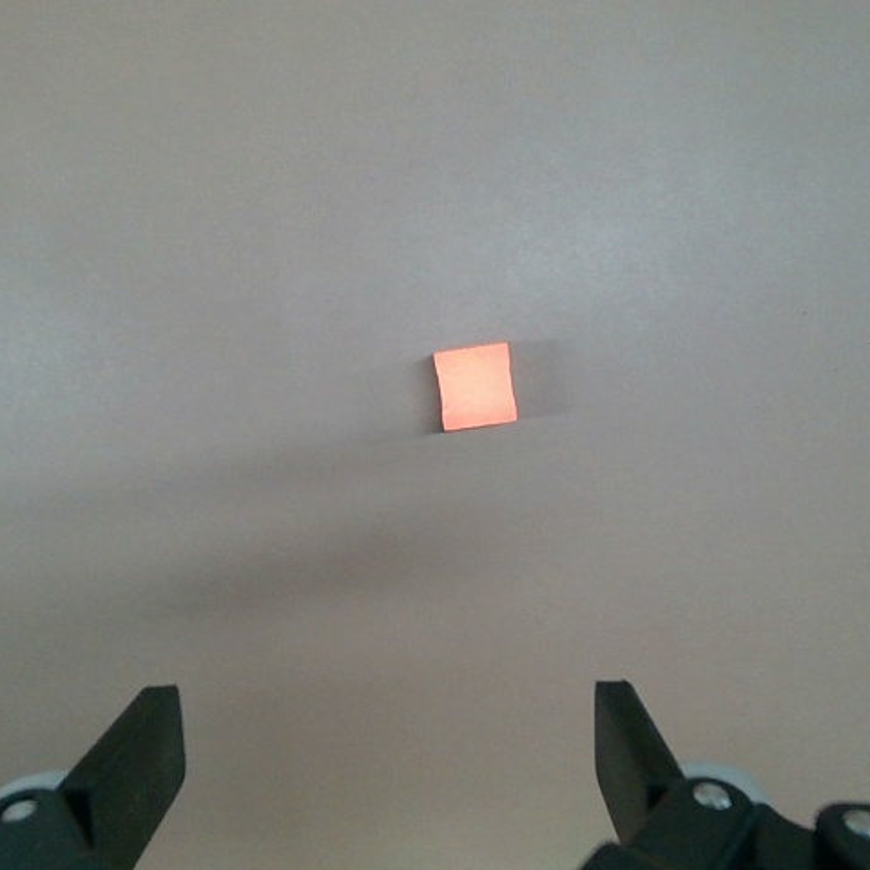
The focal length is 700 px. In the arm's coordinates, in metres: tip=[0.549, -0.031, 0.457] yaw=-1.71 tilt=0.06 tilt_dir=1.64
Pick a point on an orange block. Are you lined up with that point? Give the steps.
Orange block: at (477, 397)
Spot straight below the gripper: (450, 436)
Error right in the image ~ 0.024 m
Error up in the image ~ 0.039 m
Image right, in the arm's axes = (cos(yaw), sin(yaw)) = (cos(-1.71), sin(-1.71)) = (-0.139, -0.990)
Image up, in the arm's axes = (-sin(yaw), cos(yaw)) = (0.990, -0.139)
Move = error right * image right + error up * image up = 0.024 * (-0.139, -0.990) + 0.039 * (0.990, -0.139) = (0.035, -0.029) m
New position = tip + move = (0.549, -0.031) + (0.035, -0.029) = (0.584, -0.060) m
Distance to move = sqrt(0.035**2 + (-0.029)**2) = 0.045 m
Lined up (within 0.02 m)? 0.045 >= 0.02, so no
